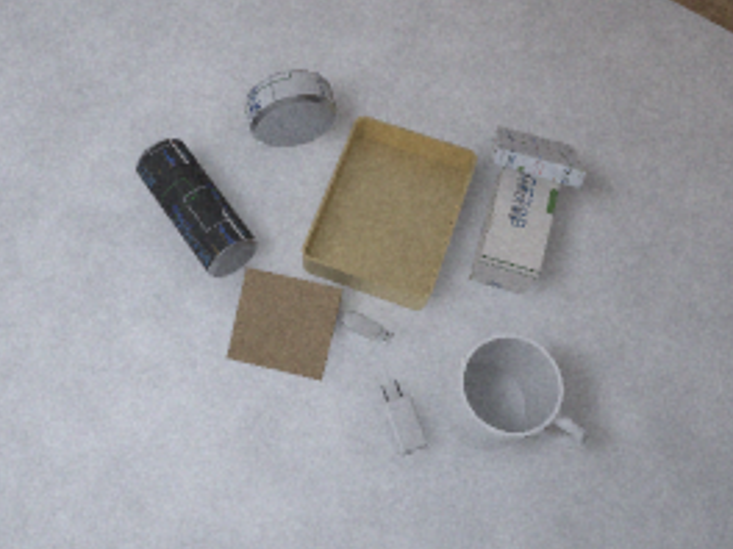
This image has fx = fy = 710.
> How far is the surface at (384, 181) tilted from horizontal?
0°
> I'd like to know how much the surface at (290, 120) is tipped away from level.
90°
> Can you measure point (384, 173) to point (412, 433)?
257 millimeters
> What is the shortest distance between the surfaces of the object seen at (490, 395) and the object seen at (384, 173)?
62 millimeters
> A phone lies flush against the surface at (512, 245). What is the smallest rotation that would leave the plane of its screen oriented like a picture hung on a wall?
90°
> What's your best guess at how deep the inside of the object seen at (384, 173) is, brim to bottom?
34 millimeters
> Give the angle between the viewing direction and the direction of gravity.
20°
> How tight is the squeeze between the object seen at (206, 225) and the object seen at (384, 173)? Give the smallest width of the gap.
42 millimeters
